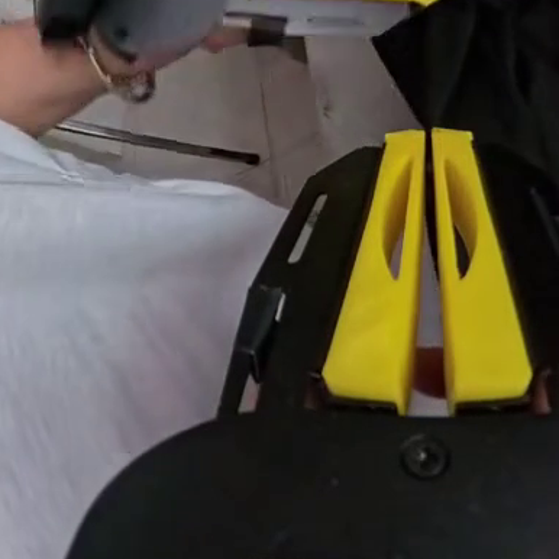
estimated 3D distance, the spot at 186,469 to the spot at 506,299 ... 60 mm
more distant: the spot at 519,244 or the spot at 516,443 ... the spot at 519,244
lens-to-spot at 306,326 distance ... 77 mm
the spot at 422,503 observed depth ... 49 mm
